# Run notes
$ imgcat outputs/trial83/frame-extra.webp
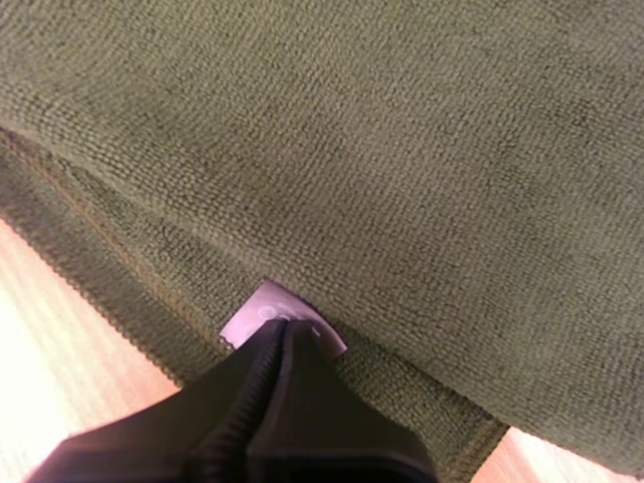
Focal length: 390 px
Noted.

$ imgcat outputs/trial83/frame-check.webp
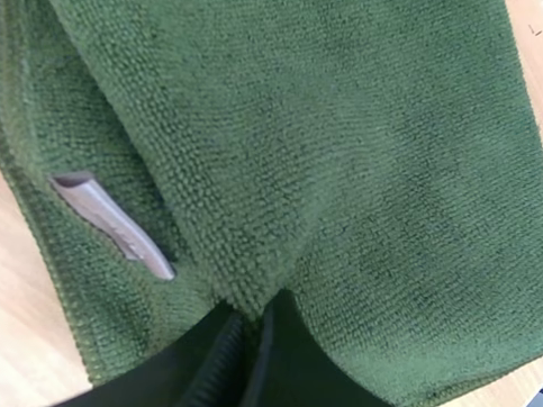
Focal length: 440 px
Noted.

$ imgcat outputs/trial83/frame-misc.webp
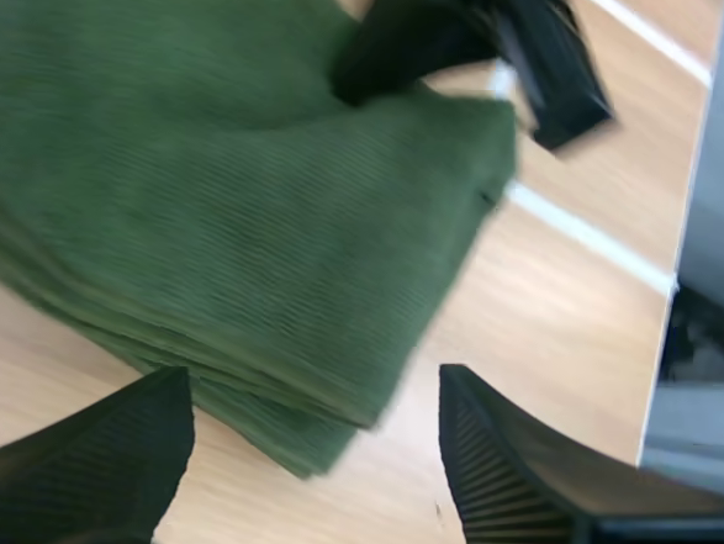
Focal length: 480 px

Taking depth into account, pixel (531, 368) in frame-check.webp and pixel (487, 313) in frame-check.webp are 75 mm apart.
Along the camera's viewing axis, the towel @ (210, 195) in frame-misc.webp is 167 mm out.
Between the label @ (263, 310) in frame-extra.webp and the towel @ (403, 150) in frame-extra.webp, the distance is 88 mm.
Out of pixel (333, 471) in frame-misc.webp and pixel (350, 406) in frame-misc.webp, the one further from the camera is pixel (333, 471) in frame-misc.webp.
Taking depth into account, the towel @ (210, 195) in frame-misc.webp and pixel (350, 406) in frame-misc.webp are 88 mm apart.
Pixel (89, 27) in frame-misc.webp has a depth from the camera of 171 mm.
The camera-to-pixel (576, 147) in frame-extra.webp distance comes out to 172 mm.
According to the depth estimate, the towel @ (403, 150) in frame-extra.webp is 165 mm from the camera.
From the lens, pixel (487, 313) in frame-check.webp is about 158 mm away.
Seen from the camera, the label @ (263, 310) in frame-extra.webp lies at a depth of 156 mm.
